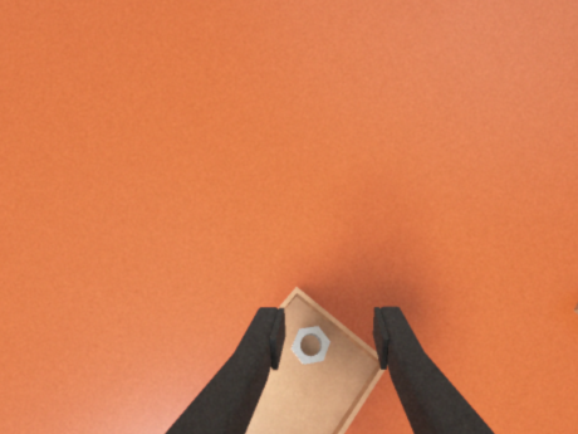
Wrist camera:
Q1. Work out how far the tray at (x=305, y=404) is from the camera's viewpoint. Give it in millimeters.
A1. ~223 mm

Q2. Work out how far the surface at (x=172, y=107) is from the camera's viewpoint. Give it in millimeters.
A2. ~342 mm

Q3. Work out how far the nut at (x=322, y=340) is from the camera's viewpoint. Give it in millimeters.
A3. ~231 mm

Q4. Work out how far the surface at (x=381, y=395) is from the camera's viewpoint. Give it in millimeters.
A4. ~228 mm

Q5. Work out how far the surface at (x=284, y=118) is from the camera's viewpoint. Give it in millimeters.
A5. ~342 mm

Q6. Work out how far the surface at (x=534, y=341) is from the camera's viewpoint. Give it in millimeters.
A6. ~246 mm

